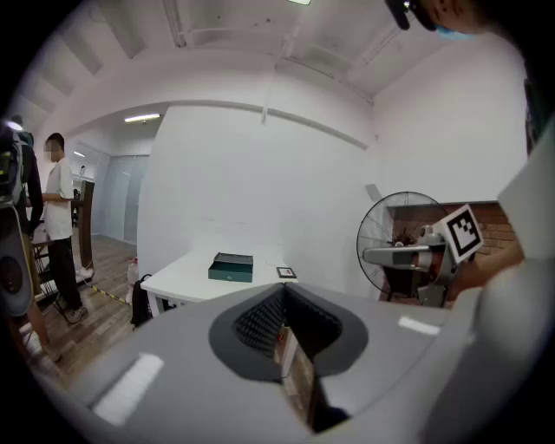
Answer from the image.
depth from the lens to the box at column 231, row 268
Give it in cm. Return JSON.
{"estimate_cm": 73.5}

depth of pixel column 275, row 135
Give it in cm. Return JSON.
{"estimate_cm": 106.0}

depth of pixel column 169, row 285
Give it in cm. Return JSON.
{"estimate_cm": 44.6}

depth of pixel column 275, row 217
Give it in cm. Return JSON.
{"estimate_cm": 108.8}

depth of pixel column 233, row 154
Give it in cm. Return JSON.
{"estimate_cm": 99.1}

